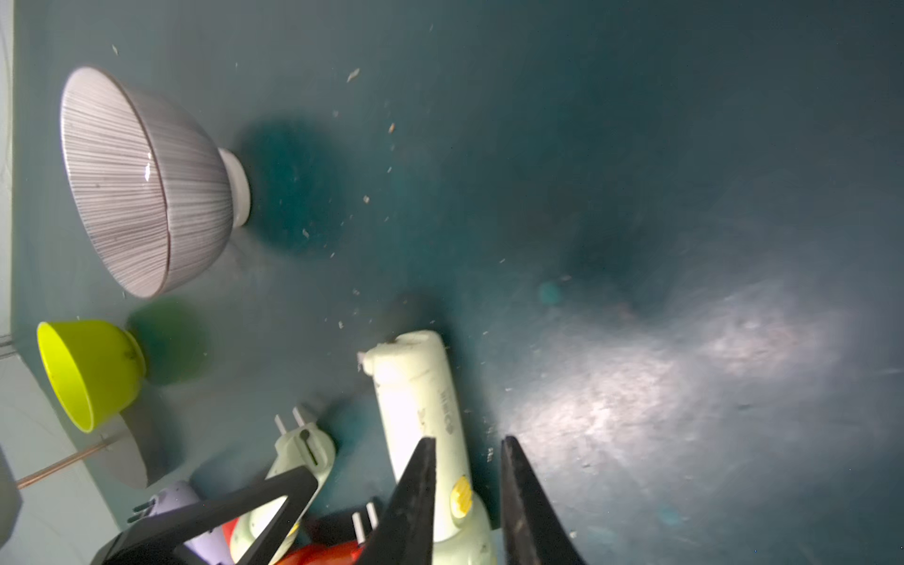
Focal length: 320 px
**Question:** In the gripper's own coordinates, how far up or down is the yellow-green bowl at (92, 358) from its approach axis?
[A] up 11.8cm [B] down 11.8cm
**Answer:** [B]

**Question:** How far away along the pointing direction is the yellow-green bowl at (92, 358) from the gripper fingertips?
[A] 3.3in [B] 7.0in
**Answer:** [B]

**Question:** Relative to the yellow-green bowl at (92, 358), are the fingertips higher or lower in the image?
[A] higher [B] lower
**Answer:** [B]

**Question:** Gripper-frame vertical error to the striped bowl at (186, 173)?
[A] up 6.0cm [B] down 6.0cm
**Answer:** [A]

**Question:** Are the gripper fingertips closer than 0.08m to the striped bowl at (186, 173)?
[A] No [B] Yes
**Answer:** [A]

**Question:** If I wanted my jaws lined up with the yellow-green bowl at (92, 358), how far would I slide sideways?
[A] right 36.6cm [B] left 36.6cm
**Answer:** [B]

